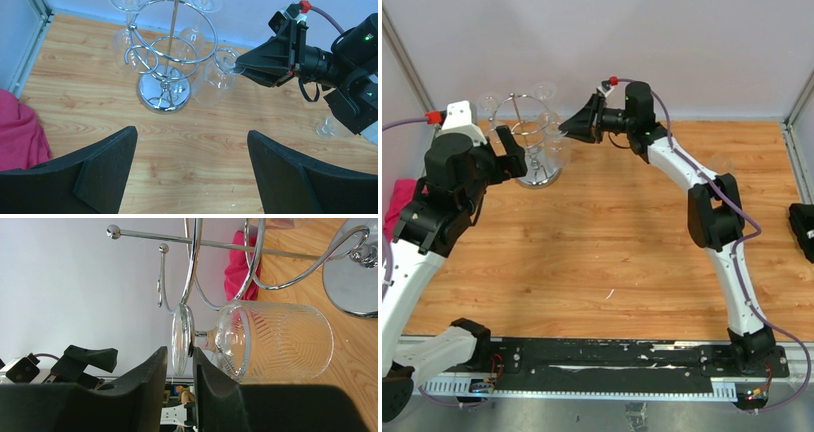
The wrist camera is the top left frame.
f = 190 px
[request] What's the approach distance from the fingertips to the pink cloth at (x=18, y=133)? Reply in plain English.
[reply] Approximately 11.4 cm.
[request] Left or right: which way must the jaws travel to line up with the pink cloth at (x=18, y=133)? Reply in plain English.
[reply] Looks like left.
